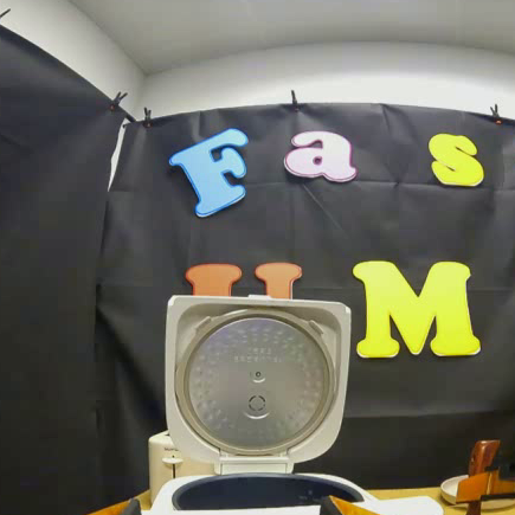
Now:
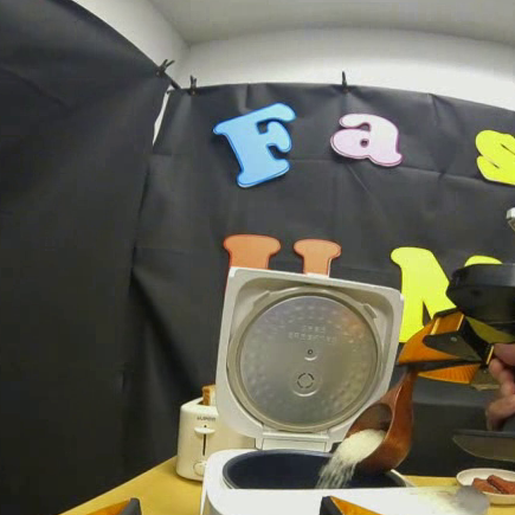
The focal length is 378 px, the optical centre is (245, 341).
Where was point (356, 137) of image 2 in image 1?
[310, 156]
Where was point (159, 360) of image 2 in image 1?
[131, 396]
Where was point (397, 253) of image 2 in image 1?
[359, 269]
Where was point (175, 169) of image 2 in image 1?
[134, 204]
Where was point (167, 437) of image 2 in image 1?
[142, 470]
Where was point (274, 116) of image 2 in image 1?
[227, 142]
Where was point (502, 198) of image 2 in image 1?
[461, 200]
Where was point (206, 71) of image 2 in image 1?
[160, 102]
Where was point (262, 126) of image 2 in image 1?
[216, 153]
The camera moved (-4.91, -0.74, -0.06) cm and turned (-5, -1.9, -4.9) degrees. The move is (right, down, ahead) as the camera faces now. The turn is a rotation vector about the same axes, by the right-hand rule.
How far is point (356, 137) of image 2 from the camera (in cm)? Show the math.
Same point in image 1: (310, 156)
Lens distortion: too large to triangulate
Depth by eye ≈ 94.0 cm
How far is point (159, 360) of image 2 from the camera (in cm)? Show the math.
Same point in image 1: (131, 396)
Lens distortion: too large to triangulate
Depth by eye ≈ 99.8 cm
